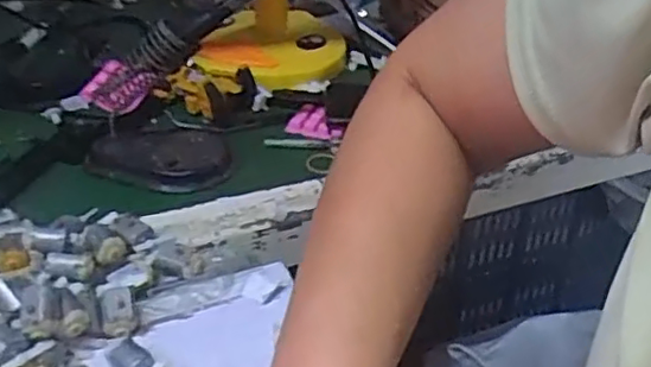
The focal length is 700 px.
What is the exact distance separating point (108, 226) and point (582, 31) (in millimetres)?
354

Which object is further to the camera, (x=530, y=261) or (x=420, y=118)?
(x=530, y=261)

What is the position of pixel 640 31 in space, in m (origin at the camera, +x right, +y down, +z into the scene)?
(0.112, -0.054, 0.235)

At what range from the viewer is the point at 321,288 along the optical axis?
0.33 meters

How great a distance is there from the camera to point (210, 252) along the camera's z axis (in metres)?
0.51

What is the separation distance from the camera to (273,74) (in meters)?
0.73

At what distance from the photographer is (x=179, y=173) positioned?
579 millimetres

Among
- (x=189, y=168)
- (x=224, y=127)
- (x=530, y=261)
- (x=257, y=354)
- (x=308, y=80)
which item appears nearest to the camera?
(x=257, y=354)

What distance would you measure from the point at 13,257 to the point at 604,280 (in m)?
1.04

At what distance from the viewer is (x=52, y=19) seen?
0.85 meters

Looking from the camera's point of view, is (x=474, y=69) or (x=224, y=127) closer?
(x=474, y=69)

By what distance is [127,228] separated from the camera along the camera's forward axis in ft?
1.65

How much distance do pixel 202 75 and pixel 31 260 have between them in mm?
301

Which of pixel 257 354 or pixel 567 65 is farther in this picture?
pixel 257 354

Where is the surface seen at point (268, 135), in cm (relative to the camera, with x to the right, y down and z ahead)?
(-5.1, -4.4, 65.1)

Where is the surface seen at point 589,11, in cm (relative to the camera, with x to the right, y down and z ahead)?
(9.7, -6.3, 24.6)

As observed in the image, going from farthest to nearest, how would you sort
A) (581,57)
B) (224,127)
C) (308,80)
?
(308,80), (224,127), (581,57)

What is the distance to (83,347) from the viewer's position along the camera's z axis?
441 millimetres

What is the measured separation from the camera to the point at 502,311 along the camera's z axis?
48.50 inches

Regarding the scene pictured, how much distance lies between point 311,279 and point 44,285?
0.17 metres

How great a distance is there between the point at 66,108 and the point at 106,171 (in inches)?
4.84

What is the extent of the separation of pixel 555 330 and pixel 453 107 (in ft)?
1.67

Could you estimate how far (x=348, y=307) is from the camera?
315 mm
